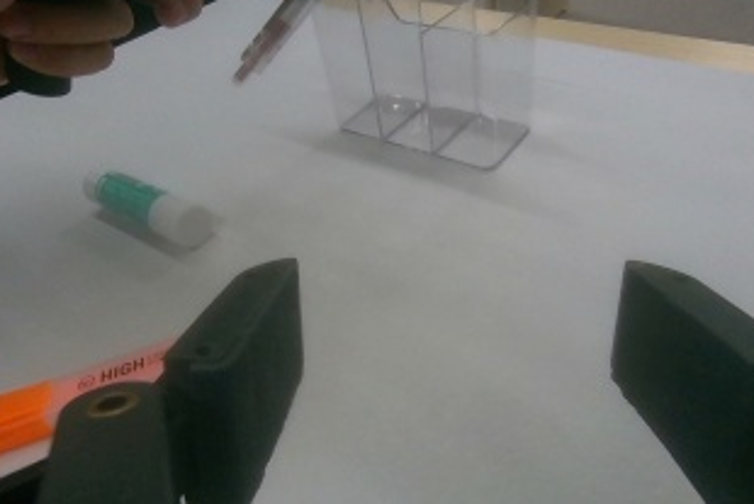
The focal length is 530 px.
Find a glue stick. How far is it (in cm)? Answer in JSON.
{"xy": [169, 215], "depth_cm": 29.4}
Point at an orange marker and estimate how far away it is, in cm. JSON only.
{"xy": [10, 420], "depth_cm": 21.7}
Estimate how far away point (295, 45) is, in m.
0.51
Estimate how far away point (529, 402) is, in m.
0.21
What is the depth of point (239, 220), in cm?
32.1
